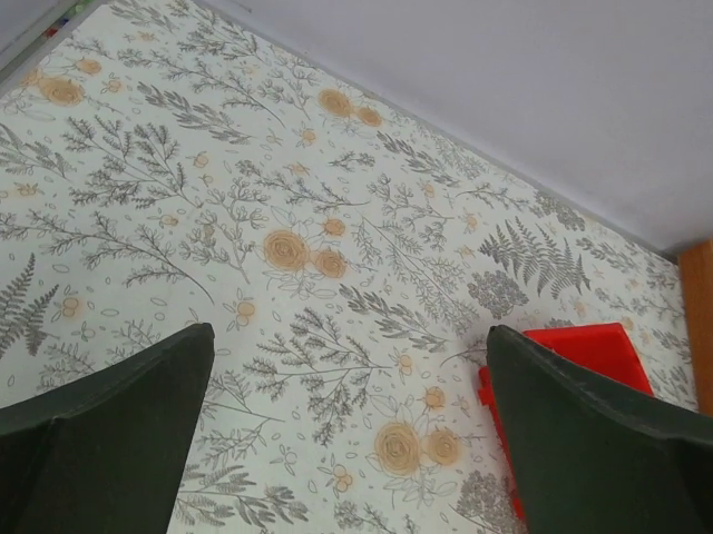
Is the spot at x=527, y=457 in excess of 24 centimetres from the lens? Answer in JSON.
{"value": false}
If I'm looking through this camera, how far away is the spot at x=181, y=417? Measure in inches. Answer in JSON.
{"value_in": 4.8}
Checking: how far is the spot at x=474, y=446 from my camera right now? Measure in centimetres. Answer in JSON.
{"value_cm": 39.1}
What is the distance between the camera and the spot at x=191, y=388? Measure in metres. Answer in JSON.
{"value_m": 0.129}
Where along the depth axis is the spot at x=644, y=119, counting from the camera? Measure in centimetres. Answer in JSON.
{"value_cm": 51.8}
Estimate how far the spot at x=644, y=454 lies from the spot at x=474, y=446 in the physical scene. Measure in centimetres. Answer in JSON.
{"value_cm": 34.9}
